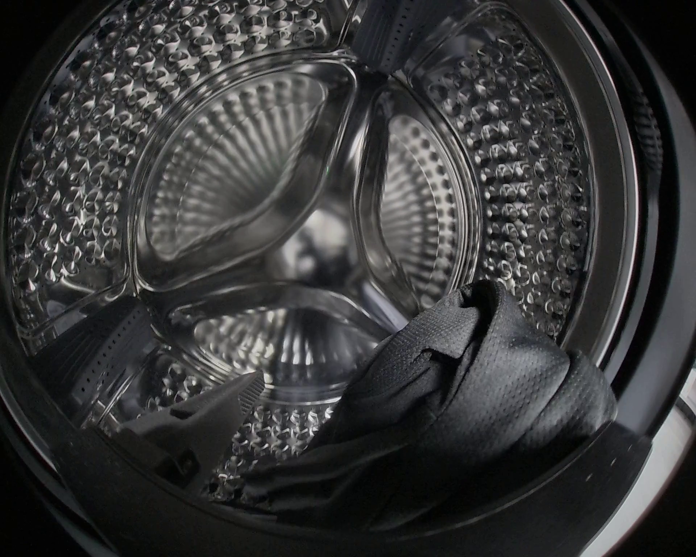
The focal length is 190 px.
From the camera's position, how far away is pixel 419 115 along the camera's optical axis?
7.92 inches

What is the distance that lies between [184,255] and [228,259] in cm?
6.4

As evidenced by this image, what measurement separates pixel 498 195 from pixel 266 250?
29.5 cm

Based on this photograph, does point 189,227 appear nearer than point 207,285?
Yes

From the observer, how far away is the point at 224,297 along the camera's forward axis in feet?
0.679

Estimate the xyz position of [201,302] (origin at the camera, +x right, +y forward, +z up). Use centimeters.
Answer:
(-18.5, 20.2, -3.2)

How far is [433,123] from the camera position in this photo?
0.680ft

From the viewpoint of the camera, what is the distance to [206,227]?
174mm

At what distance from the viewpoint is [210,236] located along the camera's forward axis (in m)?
0.178

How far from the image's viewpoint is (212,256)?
188mm

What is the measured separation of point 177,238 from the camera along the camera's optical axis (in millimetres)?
178

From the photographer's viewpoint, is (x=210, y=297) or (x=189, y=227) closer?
(x=189, y=227)

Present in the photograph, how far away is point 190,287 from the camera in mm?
194

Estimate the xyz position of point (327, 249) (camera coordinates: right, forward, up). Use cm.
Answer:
(-1.9, 18.3, 2.8)

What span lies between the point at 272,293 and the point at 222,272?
65 millimetres

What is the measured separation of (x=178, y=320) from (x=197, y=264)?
0.295ft

